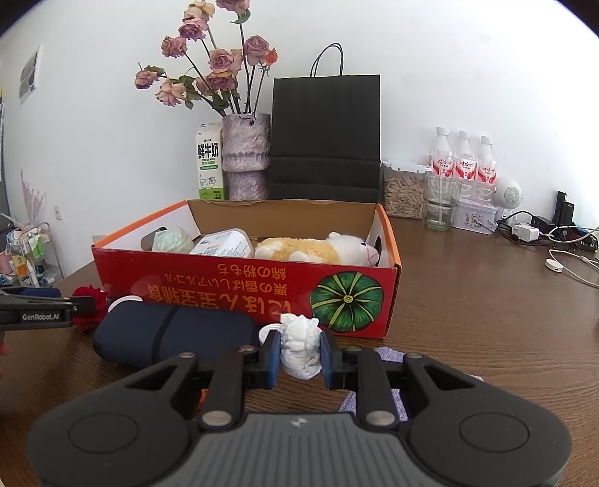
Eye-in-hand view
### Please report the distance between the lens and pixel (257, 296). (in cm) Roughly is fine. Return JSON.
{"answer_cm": 24}

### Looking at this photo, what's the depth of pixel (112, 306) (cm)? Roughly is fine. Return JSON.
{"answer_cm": 25}

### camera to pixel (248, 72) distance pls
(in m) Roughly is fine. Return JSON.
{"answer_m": 0.53}

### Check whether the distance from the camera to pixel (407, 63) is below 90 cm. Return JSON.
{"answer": true}

